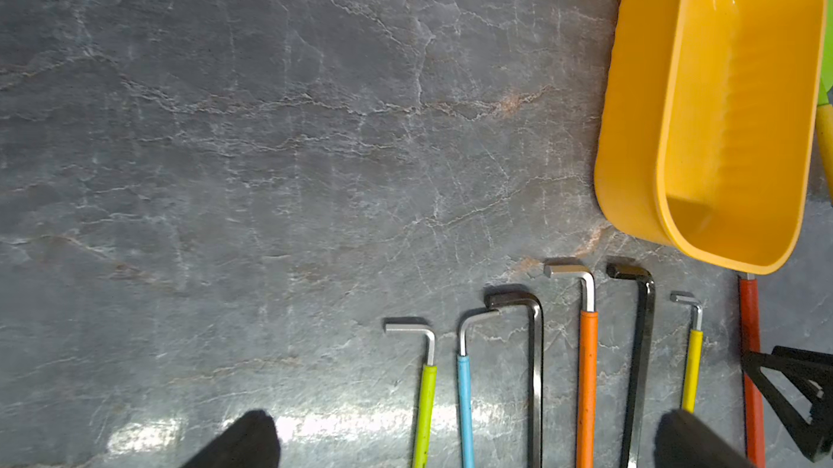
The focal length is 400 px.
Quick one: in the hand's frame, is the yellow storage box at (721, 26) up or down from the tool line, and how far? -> Up by 6.1cm
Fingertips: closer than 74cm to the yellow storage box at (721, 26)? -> Yep
